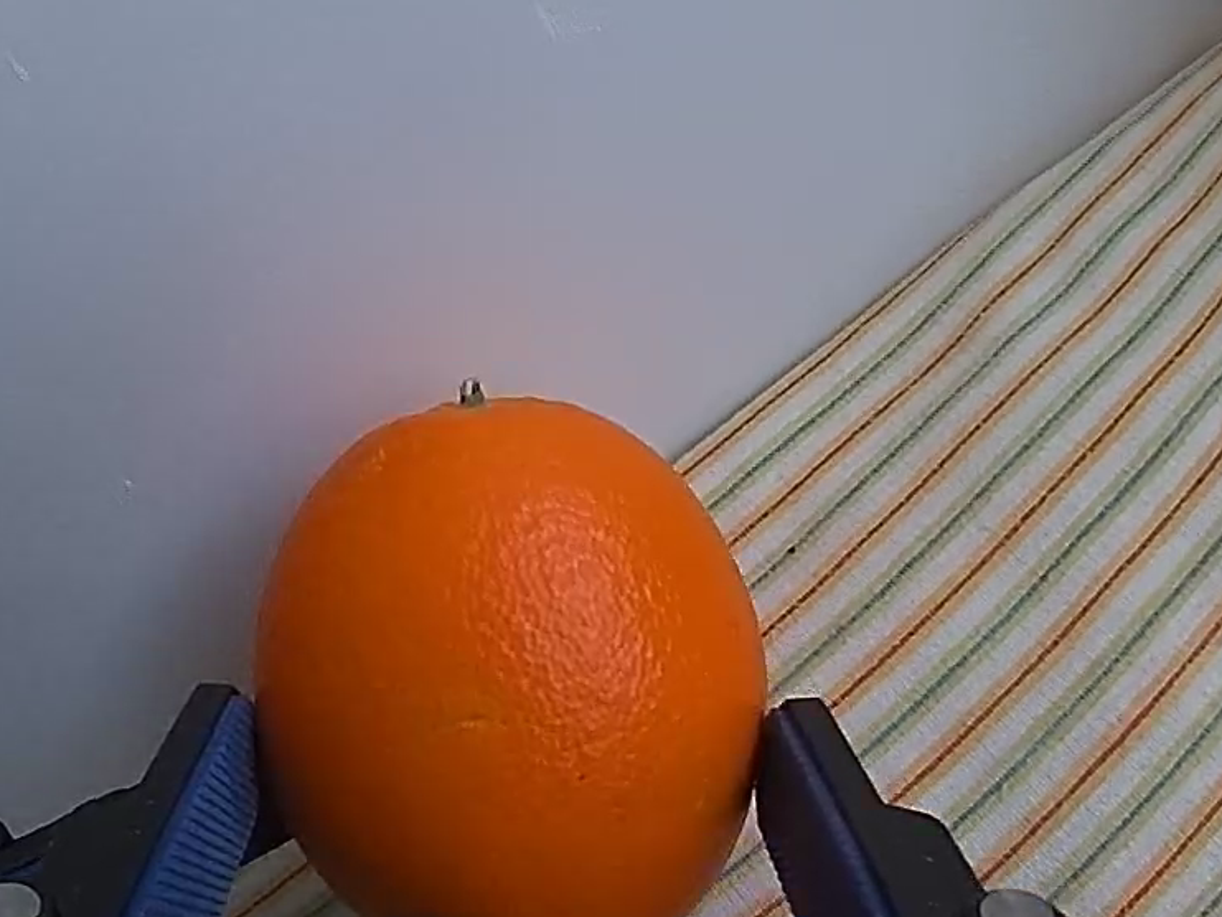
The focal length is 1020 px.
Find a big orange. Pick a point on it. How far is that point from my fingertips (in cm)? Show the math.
Where the fingertips would meet: at (507, 734), depth ≈ 12.9 cm
Big orange: at (505, 644), depth ≈ 9.8 cm
Forward = object depth − fingertip depth = 9.8 − 12.9 = -3.1 cm
Right of the fingertips ≈ -0.1 cm
Down from the fingertips ≈ -1.8 cm
Distance = √(forward² + right² + down²) = √((-3.1)² + (-0.1)² + (-1.8)²) = 3.6 cm
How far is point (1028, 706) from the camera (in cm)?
12.4
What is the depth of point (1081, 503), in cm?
13.7
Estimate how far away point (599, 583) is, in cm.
10.1
